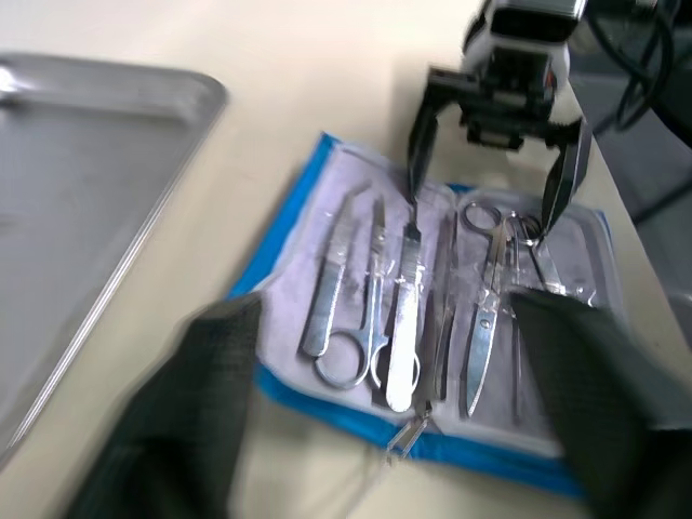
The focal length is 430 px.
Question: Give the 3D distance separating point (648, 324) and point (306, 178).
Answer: 19.0 cm

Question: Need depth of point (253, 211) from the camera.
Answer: 24.4 cm

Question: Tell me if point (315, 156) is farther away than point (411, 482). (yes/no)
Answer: yes

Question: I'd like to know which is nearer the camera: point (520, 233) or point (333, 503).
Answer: point (333, 503)

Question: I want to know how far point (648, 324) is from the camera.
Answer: 19.9 cm

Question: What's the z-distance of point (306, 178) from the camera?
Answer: 25.0 cm

